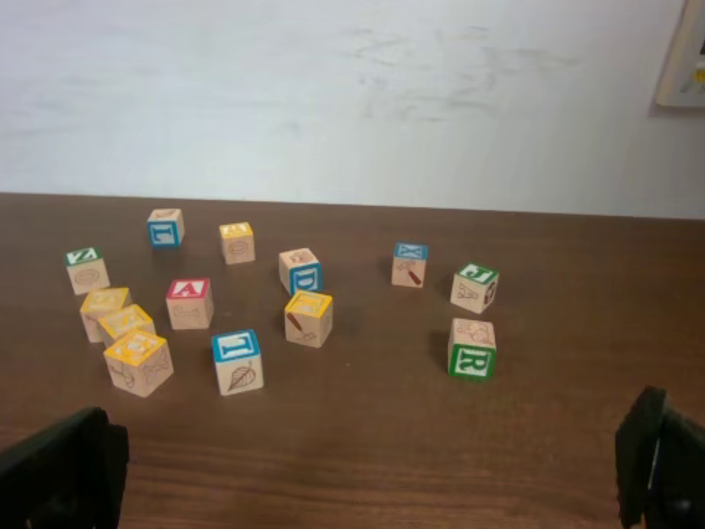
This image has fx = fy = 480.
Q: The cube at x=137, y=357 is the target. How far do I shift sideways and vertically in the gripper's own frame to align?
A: Left 142 mm, down 119 mm
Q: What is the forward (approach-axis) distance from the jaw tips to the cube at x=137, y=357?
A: 191 mm
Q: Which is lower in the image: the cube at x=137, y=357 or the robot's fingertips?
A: The robot's fingertips
